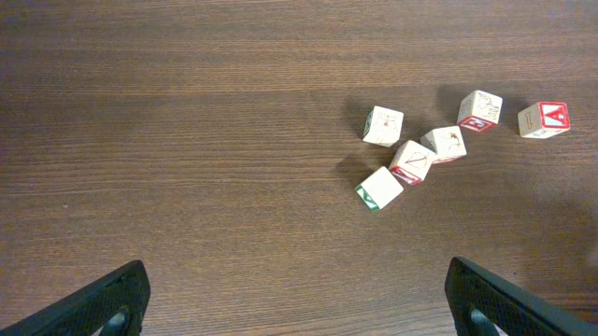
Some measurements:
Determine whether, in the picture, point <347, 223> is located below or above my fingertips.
Above.

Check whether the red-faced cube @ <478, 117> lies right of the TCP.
Yes.

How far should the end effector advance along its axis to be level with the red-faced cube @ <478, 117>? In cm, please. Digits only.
23

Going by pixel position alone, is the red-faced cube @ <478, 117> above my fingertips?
Yes.

